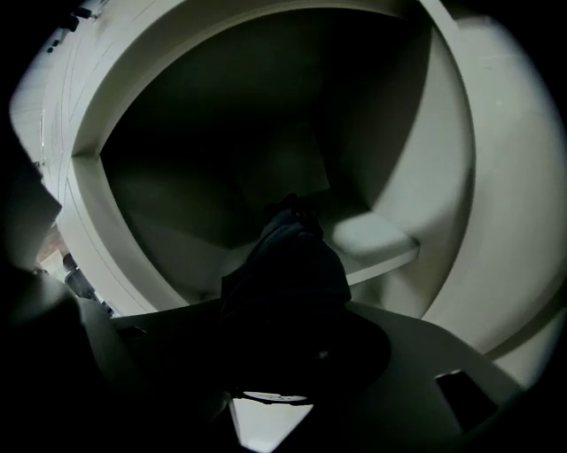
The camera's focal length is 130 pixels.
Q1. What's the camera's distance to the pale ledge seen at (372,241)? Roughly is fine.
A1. 16 cm

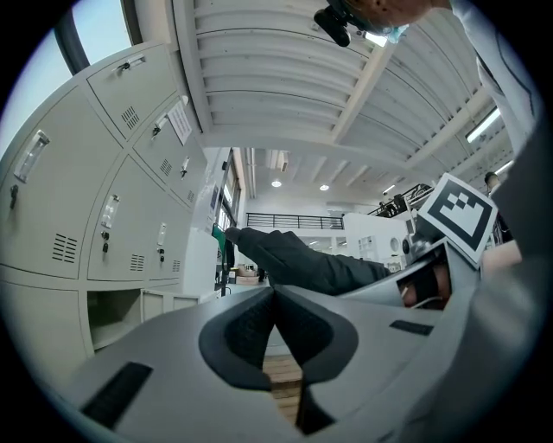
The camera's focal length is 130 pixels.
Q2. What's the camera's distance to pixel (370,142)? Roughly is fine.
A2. 164 cm

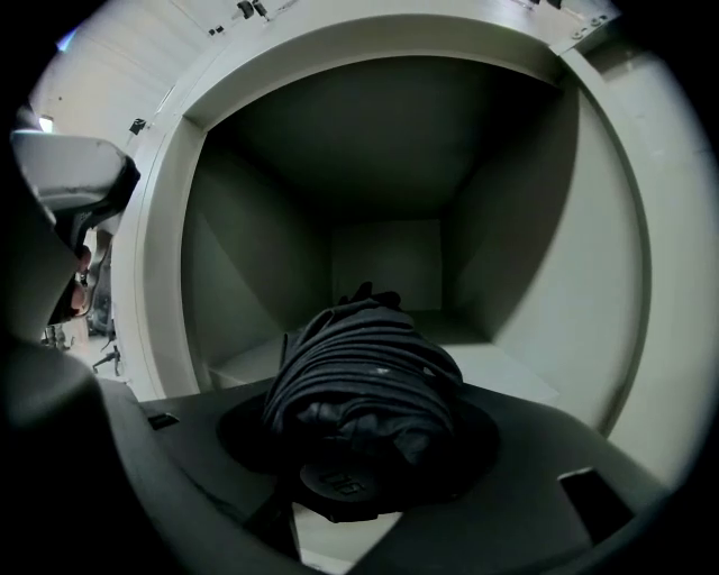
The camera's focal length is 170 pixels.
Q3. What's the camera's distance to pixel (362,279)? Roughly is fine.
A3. 43 cm

